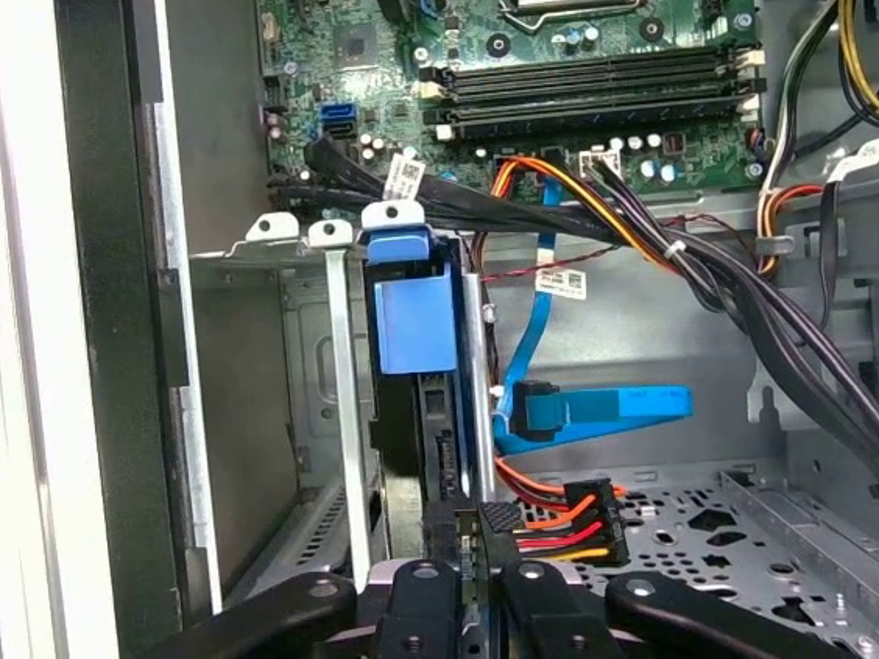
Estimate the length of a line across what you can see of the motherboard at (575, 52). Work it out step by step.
True size ≈ 24.1 cm
Edges: (262, 52), (761, 52)
Apparent size = 761 - 262 = 499 px
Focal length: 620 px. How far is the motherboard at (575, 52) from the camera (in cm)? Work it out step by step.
Depth = focal length × true size / apparent size = 620 × 24.1 / 499 = 29.9 cm
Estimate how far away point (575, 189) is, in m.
0.259
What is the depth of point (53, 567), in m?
0.351
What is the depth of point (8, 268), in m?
0.349
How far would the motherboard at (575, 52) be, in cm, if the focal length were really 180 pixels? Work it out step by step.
Depth = focal length × true size / apparent size = 180 × 24.1 / 499 = 8.7 cm
